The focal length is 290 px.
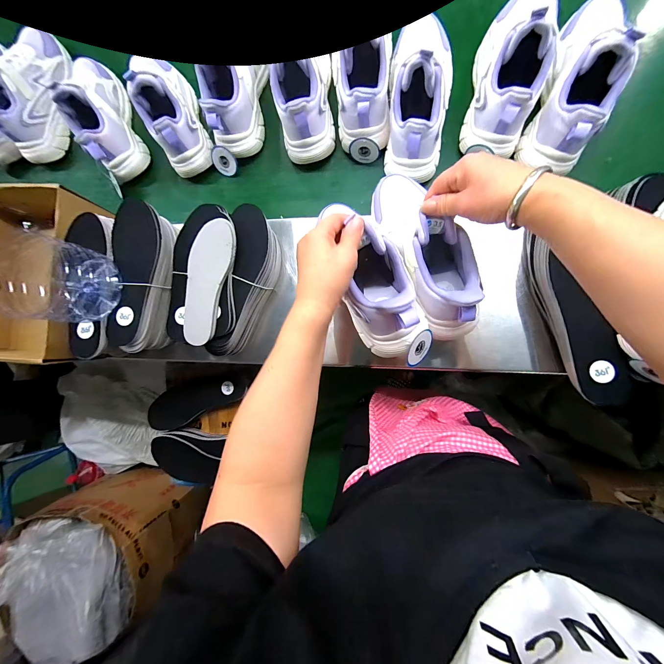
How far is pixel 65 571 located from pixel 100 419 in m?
0.467

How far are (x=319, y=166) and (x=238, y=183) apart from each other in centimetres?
14.8

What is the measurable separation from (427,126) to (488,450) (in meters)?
0.416

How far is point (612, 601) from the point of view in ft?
0.428

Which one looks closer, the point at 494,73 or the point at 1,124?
the point at 494,73

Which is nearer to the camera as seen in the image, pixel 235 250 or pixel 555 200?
pixel 555 200

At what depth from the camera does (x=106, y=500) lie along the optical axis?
3.112 ft

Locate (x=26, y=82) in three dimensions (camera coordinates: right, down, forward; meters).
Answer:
(-0.536, -0.438, 0.509)

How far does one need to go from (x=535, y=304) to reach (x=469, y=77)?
0.373 metres

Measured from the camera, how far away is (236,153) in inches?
19.36

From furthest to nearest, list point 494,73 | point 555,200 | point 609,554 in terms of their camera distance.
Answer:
point 494,73 > point 555,200 > point 609,554

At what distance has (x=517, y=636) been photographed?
0.403ft

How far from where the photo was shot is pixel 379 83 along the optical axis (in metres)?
0.404

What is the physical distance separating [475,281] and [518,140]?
0.275 meters

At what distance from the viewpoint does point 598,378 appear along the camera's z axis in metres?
0.360

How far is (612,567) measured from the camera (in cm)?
14.3

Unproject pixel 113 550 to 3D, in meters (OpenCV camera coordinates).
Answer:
(-0.590, 0.592, 0.784)

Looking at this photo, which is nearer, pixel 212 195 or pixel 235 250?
pixel 235 250

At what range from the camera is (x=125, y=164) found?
513 millimetres

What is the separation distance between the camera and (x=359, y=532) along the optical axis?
0.192m

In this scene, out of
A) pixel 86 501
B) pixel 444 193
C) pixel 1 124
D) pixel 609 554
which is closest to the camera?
pixel 609 554

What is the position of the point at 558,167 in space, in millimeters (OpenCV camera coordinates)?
(321, -233, 410)

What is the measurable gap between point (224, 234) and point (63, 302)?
25.2 cm
